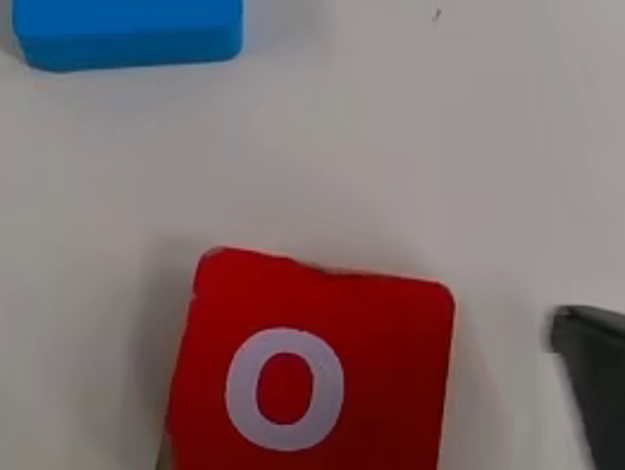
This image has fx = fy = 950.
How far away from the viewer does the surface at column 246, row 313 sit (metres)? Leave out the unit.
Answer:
0.108
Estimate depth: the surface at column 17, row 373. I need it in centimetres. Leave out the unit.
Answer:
11.3
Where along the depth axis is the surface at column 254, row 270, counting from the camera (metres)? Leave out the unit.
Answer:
0.110
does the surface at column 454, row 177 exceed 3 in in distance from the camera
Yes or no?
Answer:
yes
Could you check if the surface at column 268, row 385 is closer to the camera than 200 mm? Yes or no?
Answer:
yes
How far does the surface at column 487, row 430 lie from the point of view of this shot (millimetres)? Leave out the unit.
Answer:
115
